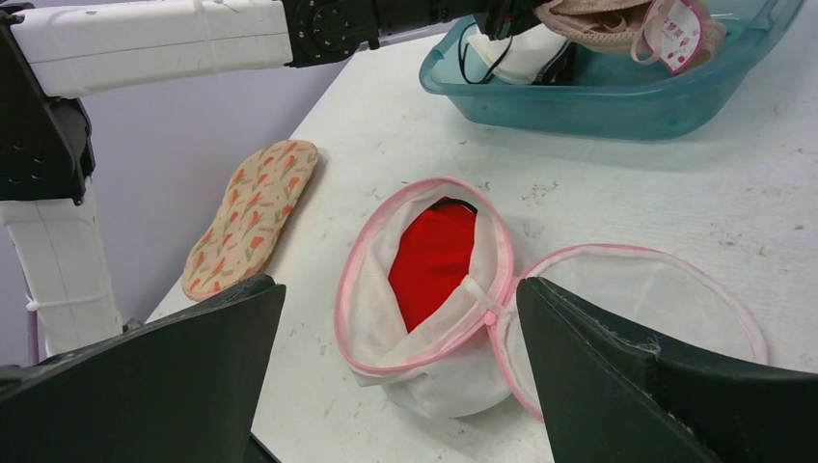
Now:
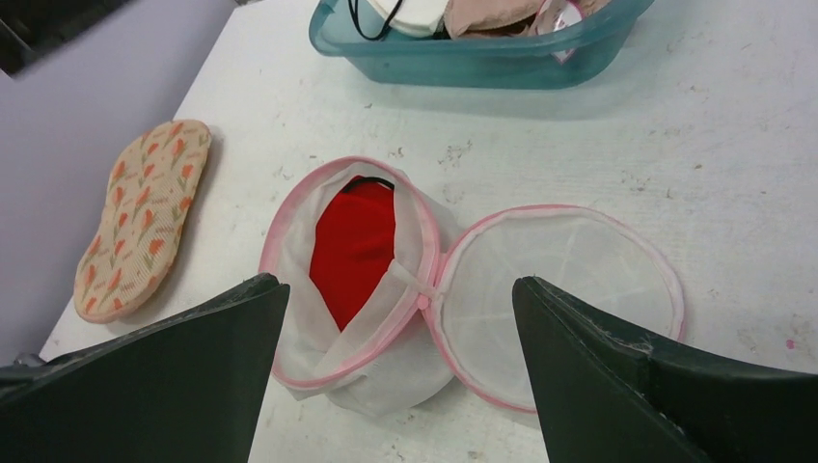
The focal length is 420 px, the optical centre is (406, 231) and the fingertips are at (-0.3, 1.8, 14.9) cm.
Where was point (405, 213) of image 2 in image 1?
[484, 235]
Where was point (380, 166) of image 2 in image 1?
[468, 189]
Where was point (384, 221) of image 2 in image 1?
[464, 241]
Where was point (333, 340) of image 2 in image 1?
[400, 339]
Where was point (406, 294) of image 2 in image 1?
[475, 308]
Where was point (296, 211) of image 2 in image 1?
[385, 220]
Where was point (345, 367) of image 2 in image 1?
[408, 363]
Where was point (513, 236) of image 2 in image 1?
[588, 271]
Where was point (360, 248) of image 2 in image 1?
[438, 262]
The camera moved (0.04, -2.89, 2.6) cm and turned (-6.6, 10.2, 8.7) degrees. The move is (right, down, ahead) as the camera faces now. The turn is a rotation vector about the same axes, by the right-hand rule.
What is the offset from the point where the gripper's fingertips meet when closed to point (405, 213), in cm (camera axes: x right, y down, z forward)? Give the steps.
Same point in image 1: (484, 235)
Lens distortion: small
With the camera's turn undone = (484, 235) rotated by (6.6, -10.2, -8.7) degrees = (405, 181)
Shift in y = 181 - 213 = -32 px
Pixels from centre = 181 - 231 = -50 px
Depth = (focal length * move down - pixels from centre * move ahead) / shift = (420 * (-2.89) - (-50) * 2.6) / (-32) = (-1213.8 - (-130)) / (-32) = -1083.8 / (-32) = 33.9 cm
Right of the camera = (x - centre x) * depth / focal length = (405 - 406) * 33.9 / 420 = -0.1 cm
Down from the camera = (y - centre y) * depth / focal length = (213 - 231) * 33.9 / 420 = -1.5 cm
Offset = (right, down, depth) - fingertips = (-0.1, -1.5, 33.9) - (-0.3, 1.8, 14.9) = (0.2, -3.3, 19.0) cm
Between the fingers? no
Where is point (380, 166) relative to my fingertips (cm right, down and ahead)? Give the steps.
Same point in image 1: (468, 189)
Lens distortion: small
With the camera's turn undone = (468, 189) rotated by (6.6, -10.2, -8.7) degrees = (383, 137)
Shift in y = 137 - 166 = -29 px
Pixels from centre = 137 - 231 = -94 px
Depth = (focal length * move down - pixels from centre * move ahead) / shift = (420 * (-2.89) - (-94) * 2.6) / (-29) = (-1213.8 - (-244.4)) / (-29) = -969.4 / (-29) = 33.4 cm
Right of the camera = (x - centre x) * depth / focal length = (380 - 406) * 33.4 / 420 = -2.1 cm
Down from the camera = (y - centre y) * depth / focal length = (166 - 231) * 33.4 / 420 = -5.2 cm
Offset = (right, down, depth) - fingertips = (-2.1, -5.2, 33.4) - (-0.3, 1.8, 14.9) = (-1.8, -7.0, 18.5) cm
Between the fingers? no
